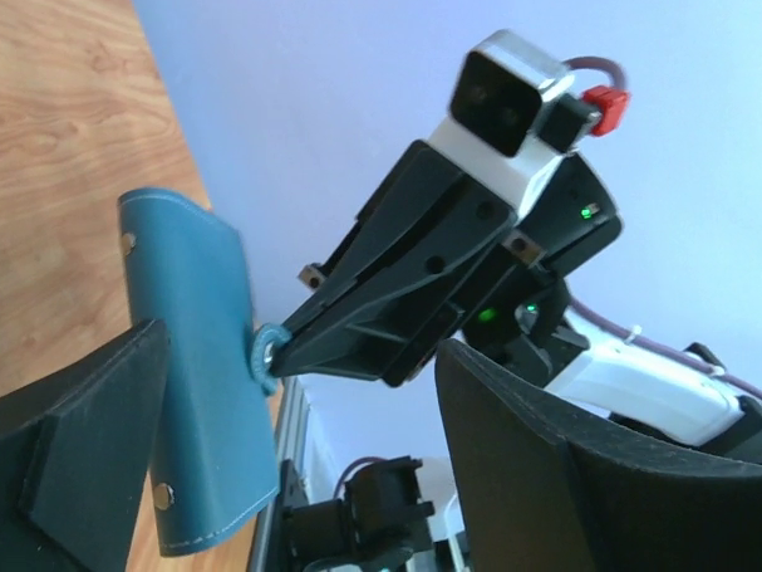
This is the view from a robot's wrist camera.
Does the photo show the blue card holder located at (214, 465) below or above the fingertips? below
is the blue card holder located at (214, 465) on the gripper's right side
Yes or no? no
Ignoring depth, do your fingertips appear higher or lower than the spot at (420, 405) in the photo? higher
